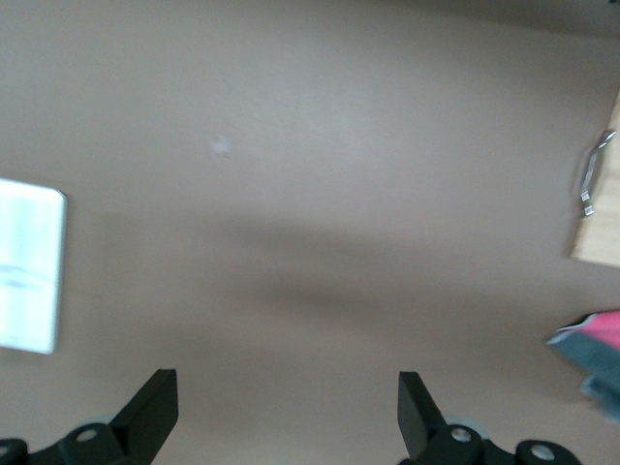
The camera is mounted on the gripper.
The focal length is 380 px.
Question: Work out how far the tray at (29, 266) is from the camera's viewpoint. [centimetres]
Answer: 52.6

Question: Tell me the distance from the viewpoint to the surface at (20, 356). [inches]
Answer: 21.8

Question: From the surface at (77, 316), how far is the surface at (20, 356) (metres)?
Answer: 0.111

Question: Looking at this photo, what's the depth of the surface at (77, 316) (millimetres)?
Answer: 543

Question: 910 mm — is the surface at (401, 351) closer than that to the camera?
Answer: yes

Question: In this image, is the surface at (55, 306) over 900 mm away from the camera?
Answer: no

